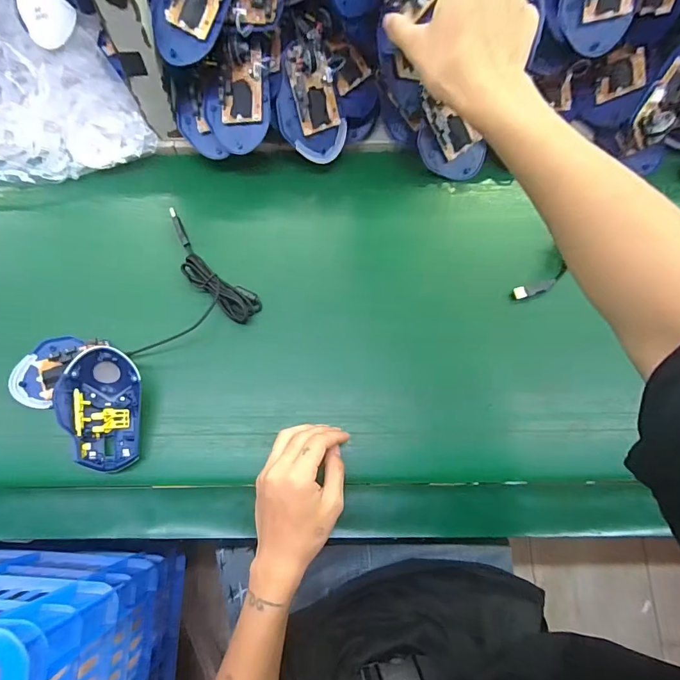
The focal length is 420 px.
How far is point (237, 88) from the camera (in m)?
0.435
